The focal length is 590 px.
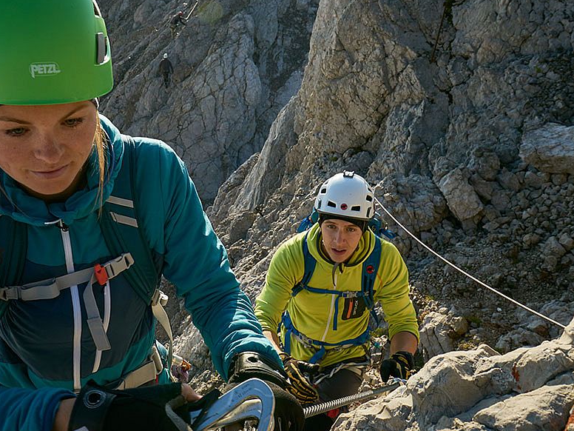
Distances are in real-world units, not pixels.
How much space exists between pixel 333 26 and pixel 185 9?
57.1ft

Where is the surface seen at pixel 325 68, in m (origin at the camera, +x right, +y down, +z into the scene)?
(0.72, -2.93, 11.83)

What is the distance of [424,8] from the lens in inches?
416

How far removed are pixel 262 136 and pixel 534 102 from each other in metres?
13.4

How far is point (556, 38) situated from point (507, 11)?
872mm

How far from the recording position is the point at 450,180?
8.59 metres

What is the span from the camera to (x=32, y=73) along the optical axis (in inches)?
98.3

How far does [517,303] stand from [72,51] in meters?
5.83

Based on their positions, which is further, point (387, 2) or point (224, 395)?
point (387, 2)

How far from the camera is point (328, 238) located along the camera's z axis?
5673mm

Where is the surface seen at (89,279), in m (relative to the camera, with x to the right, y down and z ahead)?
(-0.97, 0.31, 2.85)

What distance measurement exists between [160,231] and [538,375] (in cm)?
195

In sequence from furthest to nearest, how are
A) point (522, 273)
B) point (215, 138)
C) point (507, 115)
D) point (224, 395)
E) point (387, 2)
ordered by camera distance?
point (215, 138) > point (387, 2) > point (507, 115) > point (522, 273) > point (224, 395)

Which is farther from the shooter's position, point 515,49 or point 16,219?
point 515,49

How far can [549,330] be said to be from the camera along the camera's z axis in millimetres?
6760

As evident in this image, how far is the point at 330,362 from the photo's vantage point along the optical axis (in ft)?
20.1

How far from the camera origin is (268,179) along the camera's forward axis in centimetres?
1383

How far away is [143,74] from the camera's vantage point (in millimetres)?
24076

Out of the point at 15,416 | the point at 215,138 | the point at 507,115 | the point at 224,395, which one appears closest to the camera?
the point at 15,416

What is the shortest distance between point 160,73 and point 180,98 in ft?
6.97

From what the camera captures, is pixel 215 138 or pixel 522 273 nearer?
pixel 522 273

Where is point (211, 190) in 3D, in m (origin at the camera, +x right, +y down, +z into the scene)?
(-2.73, -0.90, 20.92)

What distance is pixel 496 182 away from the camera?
838 cm
